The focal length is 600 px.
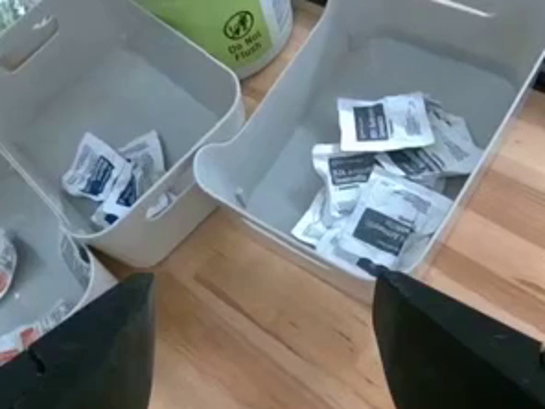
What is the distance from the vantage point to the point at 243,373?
0.364 metres

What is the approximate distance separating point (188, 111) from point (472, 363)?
0.396 metres

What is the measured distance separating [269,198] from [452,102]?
5.39 inches

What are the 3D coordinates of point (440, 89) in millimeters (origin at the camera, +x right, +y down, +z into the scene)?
(113, -78, 413)

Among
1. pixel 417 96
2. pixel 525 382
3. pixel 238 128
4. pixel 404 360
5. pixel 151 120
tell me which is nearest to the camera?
pixel 525 382

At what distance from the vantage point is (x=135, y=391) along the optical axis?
0.285 ft

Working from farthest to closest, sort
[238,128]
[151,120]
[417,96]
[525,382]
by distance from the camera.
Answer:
[151,120]
[417,96]
[238,128]
[525,382]

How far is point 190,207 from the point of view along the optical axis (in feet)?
1.253

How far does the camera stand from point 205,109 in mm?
447

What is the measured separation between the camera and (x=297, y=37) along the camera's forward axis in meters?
0.462

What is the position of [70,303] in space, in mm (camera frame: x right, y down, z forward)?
(-138, 67, 398)

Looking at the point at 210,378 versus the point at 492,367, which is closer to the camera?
the point at 492,367

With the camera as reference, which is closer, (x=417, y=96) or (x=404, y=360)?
(x=404, y=360)

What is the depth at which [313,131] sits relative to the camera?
0.421 metres

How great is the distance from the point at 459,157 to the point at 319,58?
11.3 centimetres

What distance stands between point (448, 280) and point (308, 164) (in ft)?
0.384

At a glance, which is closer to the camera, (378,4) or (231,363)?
(231,363)

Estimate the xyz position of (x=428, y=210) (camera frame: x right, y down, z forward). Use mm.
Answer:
(91, 4, 361)

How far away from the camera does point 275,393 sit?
0.355m

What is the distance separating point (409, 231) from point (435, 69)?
12.8 centimetres

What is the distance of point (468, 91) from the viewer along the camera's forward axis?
408mm

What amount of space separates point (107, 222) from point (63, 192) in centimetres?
5.8

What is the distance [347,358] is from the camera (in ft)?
1.168
